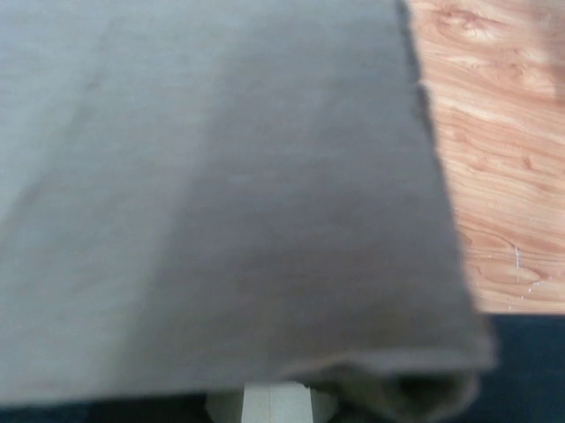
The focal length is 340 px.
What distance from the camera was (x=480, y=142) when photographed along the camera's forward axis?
24.5cm

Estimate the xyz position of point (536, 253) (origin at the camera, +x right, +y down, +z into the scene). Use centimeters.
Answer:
(17.5, 3.0, 23.1)

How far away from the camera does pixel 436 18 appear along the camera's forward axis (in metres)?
0.265

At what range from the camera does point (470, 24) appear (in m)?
0.268

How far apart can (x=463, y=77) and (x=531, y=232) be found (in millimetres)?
123

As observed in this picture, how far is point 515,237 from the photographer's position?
0.762 ft

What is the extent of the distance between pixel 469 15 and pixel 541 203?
157 mm

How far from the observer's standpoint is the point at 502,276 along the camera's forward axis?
22.5 cm

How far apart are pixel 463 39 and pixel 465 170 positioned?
0.109 metres

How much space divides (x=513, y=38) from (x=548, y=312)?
209 mm

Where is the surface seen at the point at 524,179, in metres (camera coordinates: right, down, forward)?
(0.175, -0.021, 0.243)

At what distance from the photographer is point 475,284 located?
0.221m

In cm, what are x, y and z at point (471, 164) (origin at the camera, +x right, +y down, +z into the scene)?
(13.5, -3.2, 24.1)

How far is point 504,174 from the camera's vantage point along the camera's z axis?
24.2 cm

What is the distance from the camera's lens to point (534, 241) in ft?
0.765

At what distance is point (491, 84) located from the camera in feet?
0.846
